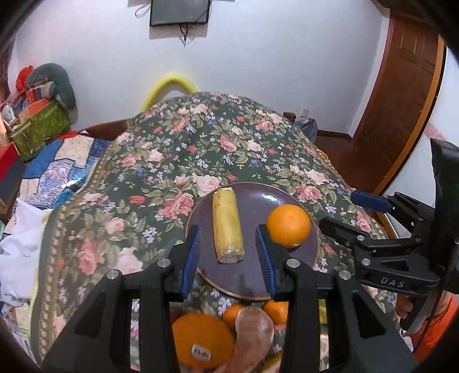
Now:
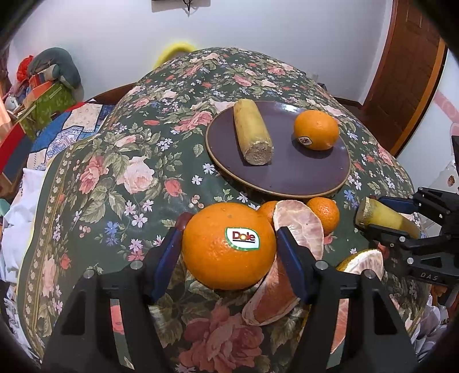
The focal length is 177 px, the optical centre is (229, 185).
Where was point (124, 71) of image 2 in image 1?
[118, 98]
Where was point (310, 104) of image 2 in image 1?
[293, 173]
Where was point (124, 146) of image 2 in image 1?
[114, 234]
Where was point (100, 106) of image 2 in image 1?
[92, 140]
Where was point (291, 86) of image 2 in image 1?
[277, 148]
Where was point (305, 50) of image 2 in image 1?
[298, 85]
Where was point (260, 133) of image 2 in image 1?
[232, 241]
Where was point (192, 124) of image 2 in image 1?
[174, 209]
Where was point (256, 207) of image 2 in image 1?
[225, 302]
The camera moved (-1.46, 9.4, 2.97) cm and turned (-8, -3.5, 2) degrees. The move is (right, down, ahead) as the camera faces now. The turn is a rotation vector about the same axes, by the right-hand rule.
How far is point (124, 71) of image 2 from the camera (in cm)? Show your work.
In image 1: (118, 98)
Lens distortion: too large to triangulate
Depth by eye ≈ 98.1 cm
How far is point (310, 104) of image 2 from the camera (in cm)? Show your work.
In image 1: (293, 173)
Lens distortion: too large to triangulate
Depth by eye ≈ 32.9 cm
